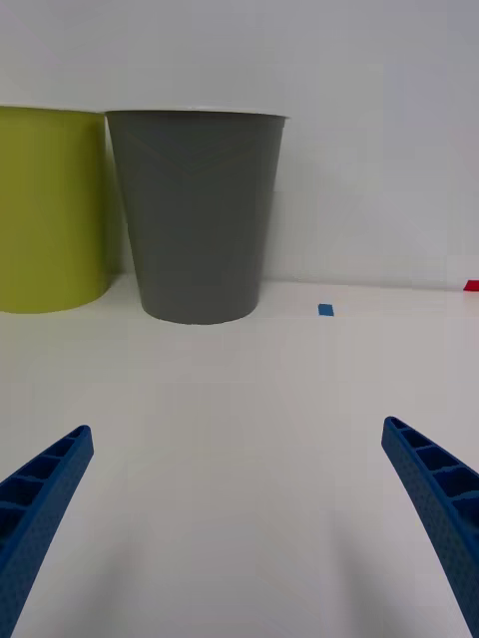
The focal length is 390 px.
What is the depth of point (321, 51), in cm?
47.7
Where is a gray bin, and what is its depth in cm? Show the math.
Position in the image: (197, 206)
Edge pixels: (196, 111), (196, 323)
Apparent span = 323 - 111 = 212 px
True span ≈ 22.4 cm
Distance from the camera = focal length × true span / apparent span = 390 × 22.4 / 212 = 41.2 cm
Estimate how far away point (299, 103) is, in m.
0.50
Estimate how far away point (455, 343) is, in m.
0.45
